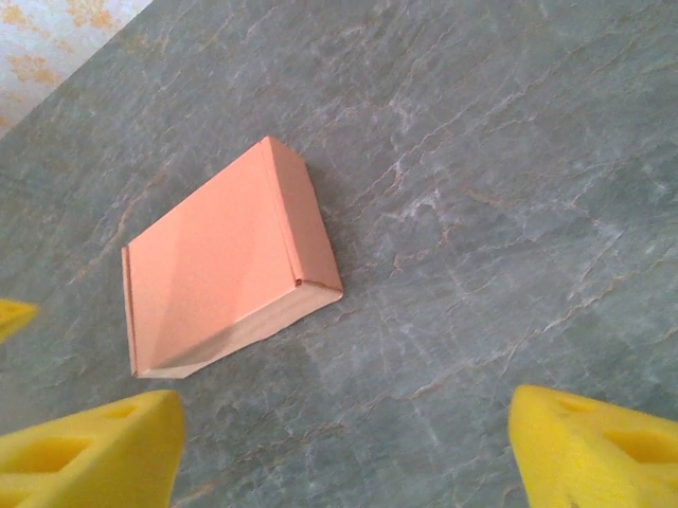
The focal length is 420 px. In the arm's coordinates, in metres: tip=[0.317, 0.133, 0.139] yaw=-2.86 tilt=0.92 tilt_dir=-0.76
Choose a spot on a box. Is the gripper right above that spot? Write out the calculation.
Box: at (222, 275)
Going straight down, the gripper lands at: (492, 391)
Error right in the picture ≈ -0.138 m
Error up in the picture ≈ 0.065 m
Picture right, in the arm's axes = (cos(yaw), sin(yaw)) = (cos(-2.86), sin(-2.86)) = (-0.961, -0.278)
Picture up, in the arm's axes = (-sin(yaw), cos(yaw)) = (0.278, -0.961)
Move = error right × picture right + error up × picture up = -0.138 × (-0.961, -0.278) + 0.065 × (0.278, -0.961) = (0.151, -0.024) m
Target = tip + move = (0.317, 0.133) + (0.151, -0.024) = (0.468, 0.109) m
Distance to move = √(0.151² + (-0.024)²) = 0.153 m
Lined up (within 0.02 m)? 0.153 ≥ 0.02, so no
